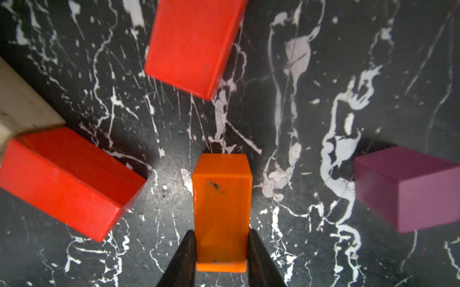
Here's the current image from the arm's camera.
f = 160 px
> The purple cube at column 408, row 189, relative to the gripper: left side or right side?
right
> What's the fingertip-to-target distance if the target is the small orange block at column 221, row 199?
about 3.0 centimetres
